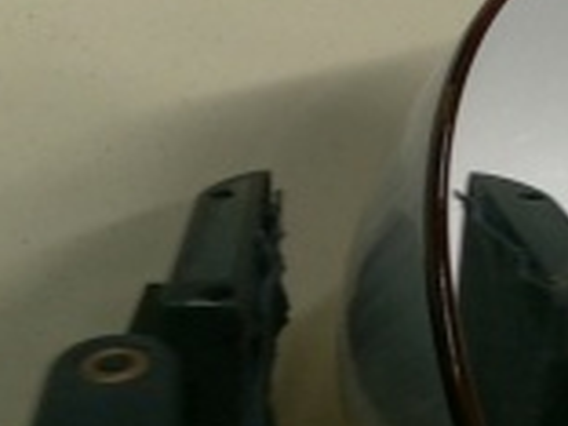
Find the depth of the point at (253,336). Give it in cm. It's roughly 8.1 cm from the lens.
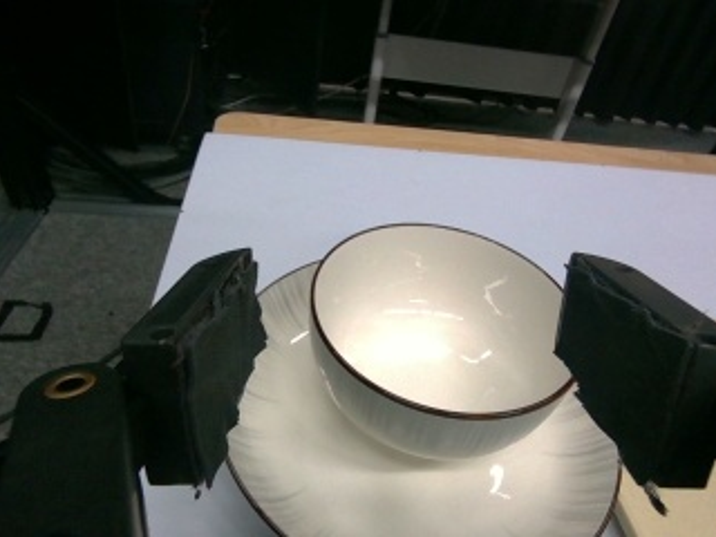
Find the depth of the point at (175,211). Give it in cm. It's roughly 136.9 cm from the lens.
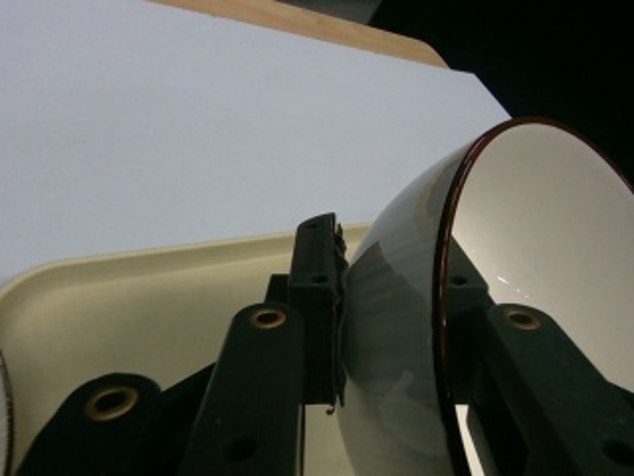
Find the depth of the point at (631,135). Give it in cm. It's roughly 87.3 cm from the lens.
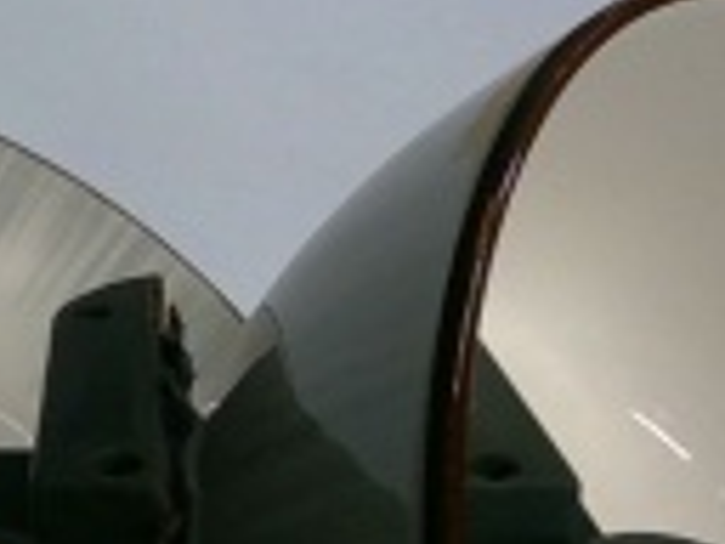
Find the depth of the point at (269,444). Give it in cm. It's roughly 9.0 cm from the lens.
